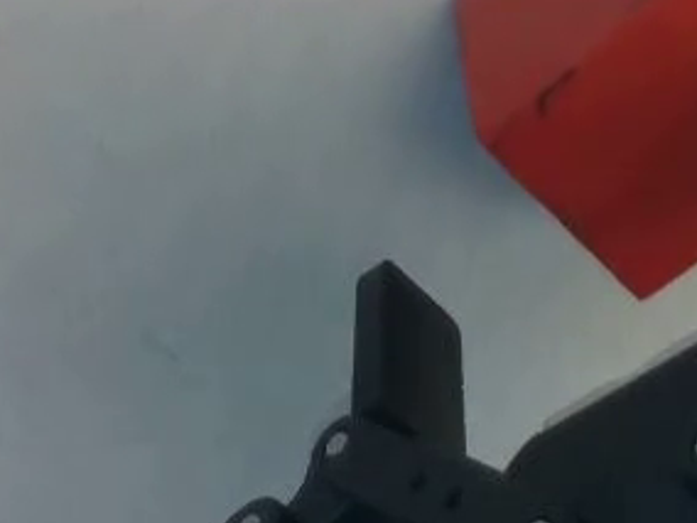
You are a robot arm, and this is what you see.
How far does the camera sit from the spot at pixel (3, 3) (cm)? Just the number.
28.4
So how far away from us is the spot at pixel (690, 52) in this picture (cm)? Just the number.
23.4
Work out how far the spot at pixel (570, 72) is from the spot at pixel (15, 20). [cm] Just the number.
10.9
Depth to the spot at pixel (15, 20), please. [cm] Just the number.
28.6
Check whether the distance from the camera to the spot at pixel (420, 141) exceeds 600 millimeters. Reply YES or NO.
NO
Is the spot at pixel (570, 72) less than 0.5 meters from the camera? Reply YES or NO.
YES
